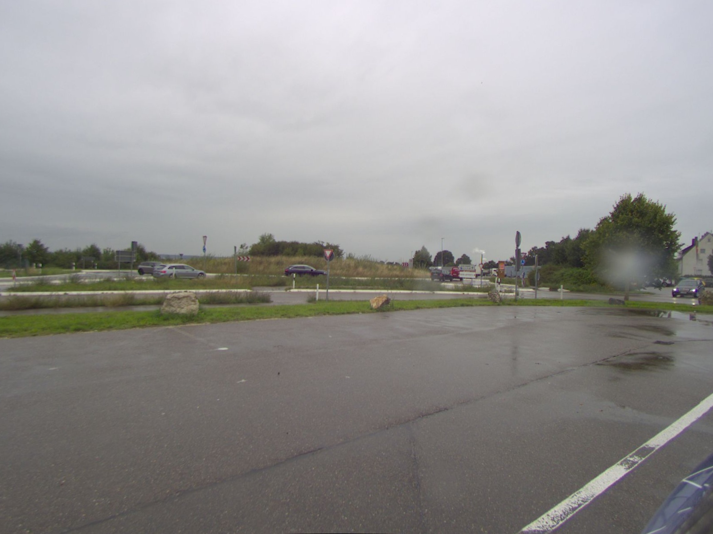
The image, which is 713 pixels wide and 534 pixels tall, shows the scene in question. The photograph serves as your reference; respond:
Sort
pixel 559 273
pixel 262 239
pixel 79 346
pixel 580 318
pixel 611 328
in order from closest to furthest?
pixel 79 346 < pixel 611 328 < pixel 580 318 < pixel 559 273 < pixel 262 239

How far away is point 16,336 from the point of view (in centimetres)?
757

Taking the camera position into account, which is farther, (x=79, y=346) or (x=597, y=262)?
(x=597, y=262)

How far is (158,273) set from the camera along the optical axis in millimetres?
33177

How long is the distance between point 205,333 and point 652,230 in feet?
75.4

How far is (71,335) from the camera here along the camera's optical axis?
778 centimetres

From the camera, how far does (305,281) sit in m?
38.4

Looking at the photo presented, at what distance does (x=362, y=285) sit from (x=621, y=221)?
18.4 meters

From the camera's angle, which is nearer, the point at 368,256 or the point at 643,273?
the point at 643,273

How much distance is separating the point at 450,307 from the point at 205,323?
8173mm

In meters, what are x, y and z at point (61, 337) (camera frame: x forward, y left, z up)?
(7.49, 5.11, -1.17)

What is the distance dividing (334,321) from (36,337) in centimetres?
592

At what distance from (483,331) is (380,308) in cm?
428

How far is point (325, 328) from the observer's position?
9534 mm

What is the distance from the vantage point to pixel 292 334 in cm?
855

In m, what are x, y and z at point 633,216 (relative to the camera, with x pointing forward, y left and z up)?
(22.96, -14.03, 2.49)

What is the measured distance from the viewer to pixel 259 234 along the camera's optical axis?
75.2 metres

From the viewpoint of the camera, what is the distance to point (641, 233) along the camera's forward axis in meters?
22.4

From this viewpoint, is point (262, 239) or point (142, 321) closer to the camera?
point (142, 321)

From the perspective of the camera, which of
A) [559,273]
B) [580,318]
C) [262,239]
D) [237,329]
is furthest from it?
[262,239]

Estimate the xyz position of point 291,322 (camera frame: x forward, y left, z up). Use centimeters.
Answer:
(1010, 151, -122)

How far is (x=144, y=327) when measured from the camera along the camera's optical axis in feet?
29.2

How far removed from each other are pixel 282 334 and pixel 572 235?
61.7 m
